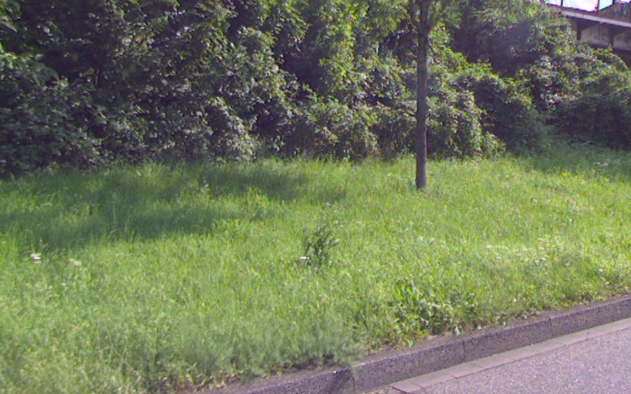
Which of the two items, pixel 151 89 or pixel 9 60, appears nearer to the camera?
pixel 9 60

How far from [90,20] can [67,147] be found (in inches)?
87.5

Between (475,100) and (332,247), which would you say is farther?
(475,100)

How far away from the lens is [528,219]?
9.78m

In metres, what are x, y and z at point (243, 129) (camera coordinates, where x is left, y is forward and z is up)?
(1.18, 12.43, 1.05)

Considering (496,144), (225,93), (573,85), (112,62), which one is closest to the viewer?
(112,62)

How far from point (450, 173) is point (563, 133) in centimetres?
831

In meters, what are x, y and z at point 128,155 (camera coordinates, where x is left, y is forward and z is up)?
(2.65, 10.91, 0.57)

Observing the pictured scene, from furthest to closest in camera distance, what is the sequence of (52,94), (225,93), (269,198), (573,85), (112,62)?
1. (573,85)
2. (225,93)
3. (112,62)
4. (52,94)
5. (269,198)

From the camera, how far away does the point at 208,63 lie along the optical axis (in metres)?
11.9

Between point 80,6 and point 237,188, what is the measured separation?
3.86m

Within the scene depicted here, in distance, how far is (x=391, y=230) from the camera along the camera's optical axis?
8.87m

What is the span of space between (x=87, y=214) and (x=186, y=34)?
5.72 meters

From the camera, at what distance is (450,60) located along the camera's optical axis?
1992 centimetres

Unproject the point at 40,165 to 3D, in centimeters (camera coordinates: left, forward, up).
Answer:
(355, 989, 38)

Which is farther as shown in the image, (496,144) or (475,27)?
(475,27)

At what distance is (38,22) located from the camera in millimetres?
11401

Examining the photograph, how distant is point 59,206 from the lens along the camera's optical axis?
7.80m

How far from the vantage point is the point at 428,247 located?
7.39m

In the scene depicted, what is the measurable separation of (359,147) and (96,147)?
5258 mm

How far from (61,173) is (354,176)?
4.42 metres

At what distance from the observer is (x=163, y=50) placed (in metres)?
12.3

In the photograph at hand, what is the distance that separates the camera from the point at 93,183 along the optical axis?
9203 mm
